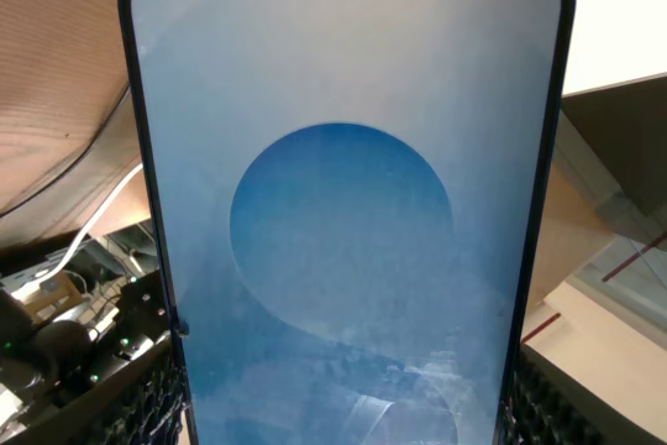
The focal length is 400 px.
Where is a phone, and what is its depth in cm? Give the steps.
Position in the image: (347, 119)
Edges: (155, 222), (539, 222)
Span in pixels = 539 − 155 = 384 px
Real span ≈ 7.4 cm
Distance from the camera = focal length × real span / span in pixels = 400 × 7.4 / 384 = 7.7 cm
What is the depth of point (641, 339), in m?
2.328
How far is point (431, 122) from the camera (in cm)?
7.0
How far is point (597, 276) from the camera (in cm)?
293.6
